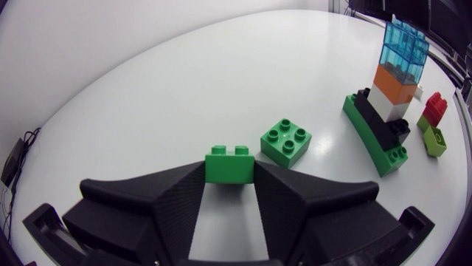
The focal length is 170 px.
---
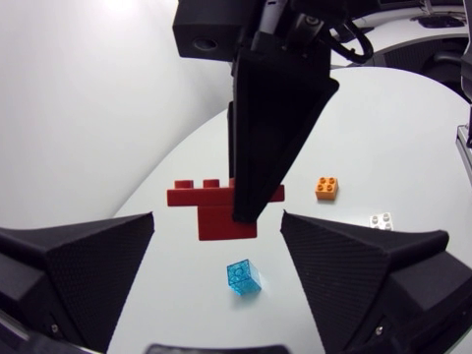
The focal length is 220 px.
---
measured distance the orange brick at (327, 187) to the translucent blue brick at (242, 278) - 18.5 centimetres
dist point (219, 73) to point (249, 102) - 111.4 centimetres
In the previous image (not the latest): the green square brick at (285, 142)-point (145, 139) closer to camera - the green square brick at (285, 142)
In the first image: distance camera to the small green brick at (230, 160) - 10.4 centimetres
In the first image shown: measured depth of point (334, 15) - 57.8 centimetres
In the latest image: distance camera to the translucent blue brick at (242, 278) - 26.3 centimetres
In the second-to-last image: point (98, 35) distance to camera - 37.3 centimetres
